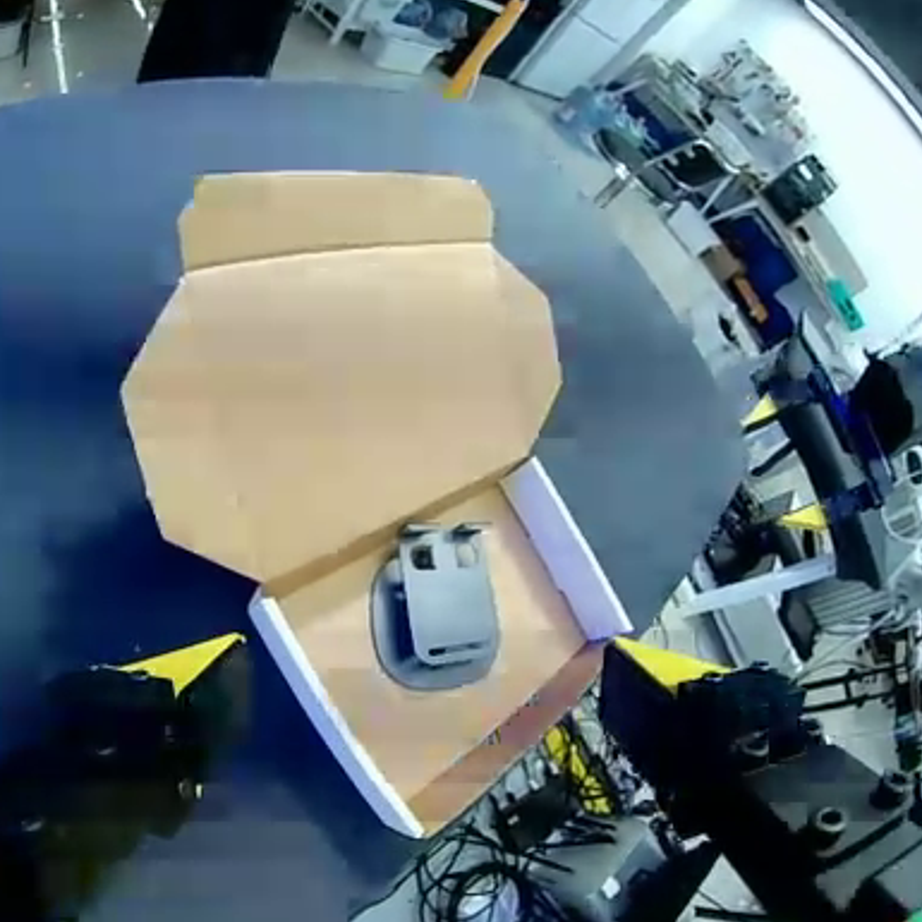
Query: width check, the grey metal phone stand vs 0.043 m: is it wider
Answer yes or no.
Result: yes
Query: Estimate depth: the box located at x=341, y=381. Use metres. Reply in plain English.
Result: Close to 0.226 m.
